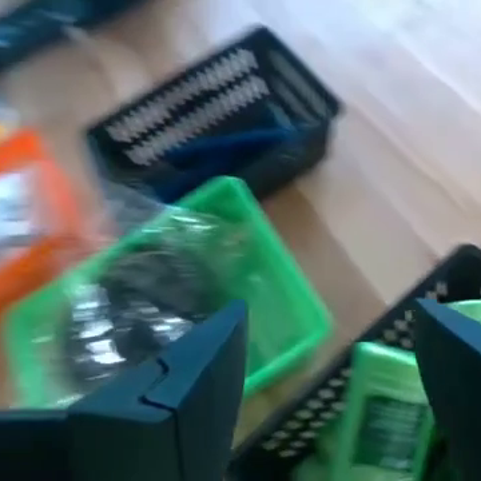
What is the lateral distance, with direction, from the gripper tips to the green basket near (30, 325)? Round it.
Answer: left by 16 centimetres
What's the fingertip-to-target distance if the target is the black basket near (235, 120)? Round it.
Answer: 27 centimetres
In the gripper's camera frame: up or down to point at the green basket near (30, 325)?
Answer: down
